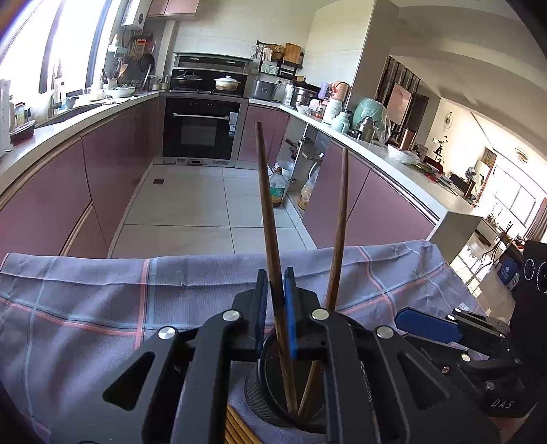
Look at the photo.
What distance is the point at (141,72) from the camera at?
That's 1.50 metres.
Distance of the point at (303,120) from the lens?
Estimated at 1.52 metres.
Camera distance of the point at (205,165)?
About 2.16 metres from the camera.
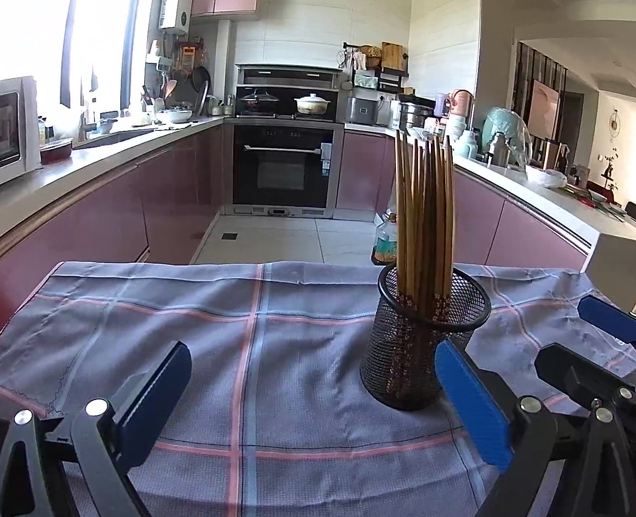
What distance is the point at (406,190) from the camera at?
That's 0.24 metres.
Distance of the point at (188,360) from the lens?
Estimated at 0.11 metres.
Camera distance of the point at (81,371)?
About 0.20 metres from the camera.
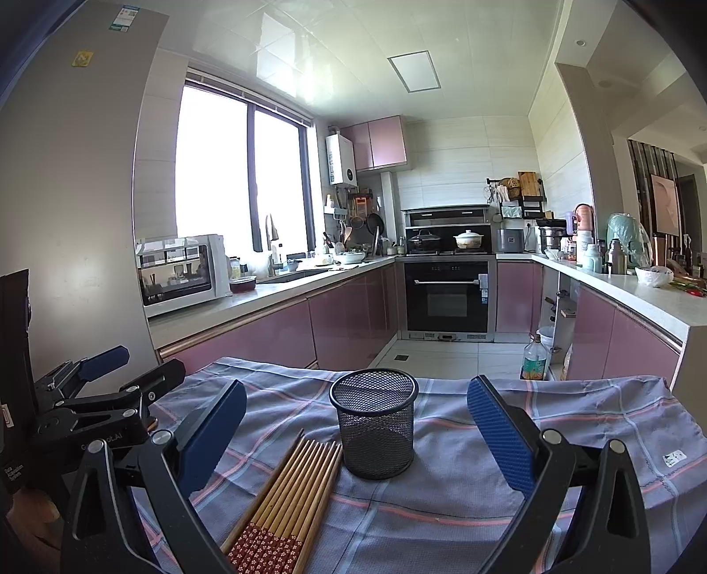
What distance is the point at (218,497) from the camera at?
That's 0.21 metres.
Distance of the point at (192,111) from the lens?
Estimated at 1.12 metres.
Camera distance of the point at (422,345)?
About 2.39 metres from the camera.
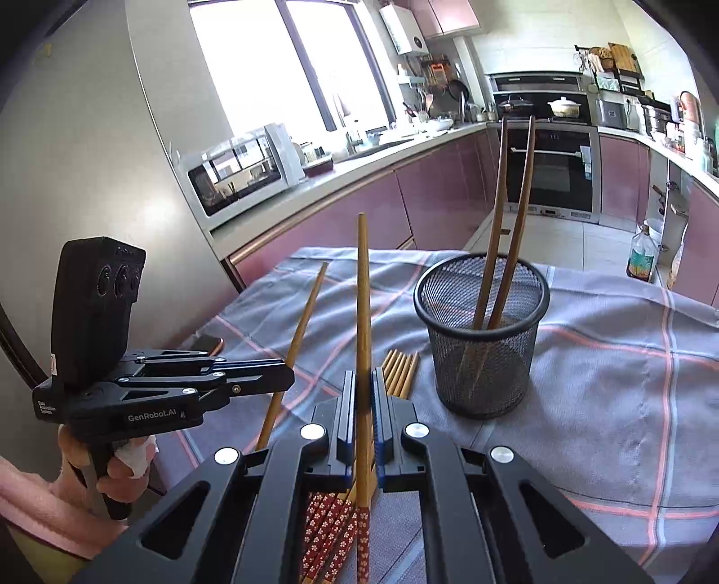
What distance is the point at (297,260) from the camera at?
That's 0.52 metres.
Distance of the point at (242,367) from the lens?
Estimated at 0.16 metres.
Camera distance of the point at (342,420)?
About 0.09 metres from the camera.
